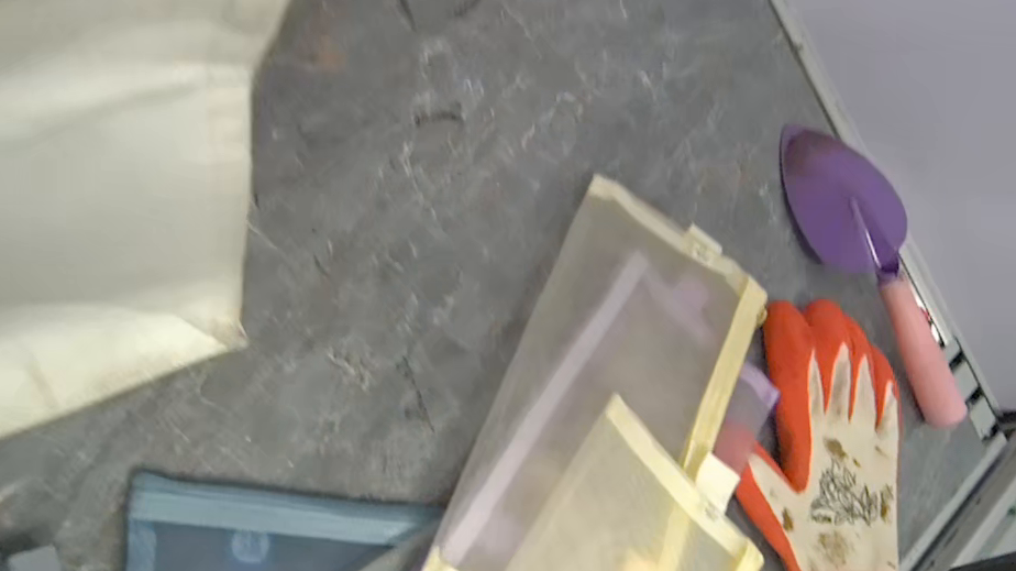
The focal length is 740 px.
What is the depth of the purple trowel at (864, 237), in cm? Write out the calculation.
Actual size ≈ 18.7 cm
Edges: (796, 126), (956, 387)
Apparent size = √((956 - 796)² + (387 - 126)²) = 306 px
Depth = focal length · actual size / apparent size = 740 · 18.7 / 306 = 45.2 cm
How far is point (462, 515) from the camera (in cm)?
34.2
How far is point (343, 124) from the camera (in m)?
0.354
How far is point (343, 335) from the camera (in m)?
0.339
